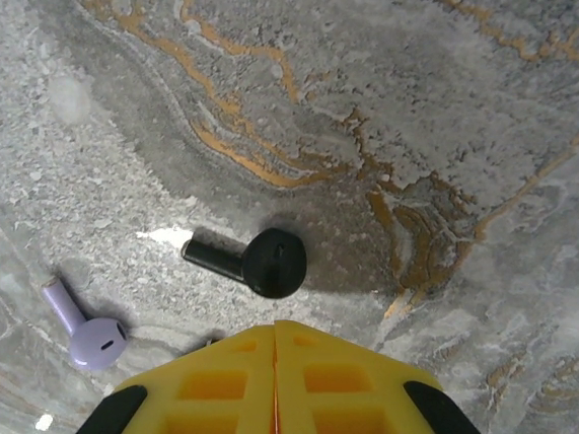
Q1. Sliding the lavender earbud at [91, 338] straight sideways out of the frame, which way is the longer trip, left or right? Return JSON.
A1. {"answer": "right"}

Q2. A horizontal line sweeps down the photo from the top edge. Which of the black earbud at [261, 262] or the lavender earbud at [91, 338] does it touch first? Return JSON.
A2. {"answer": "the black earbud"}

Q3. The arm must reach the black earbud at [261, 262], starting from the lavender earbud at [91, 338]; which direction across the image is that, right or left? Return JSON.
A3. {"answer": "right"}

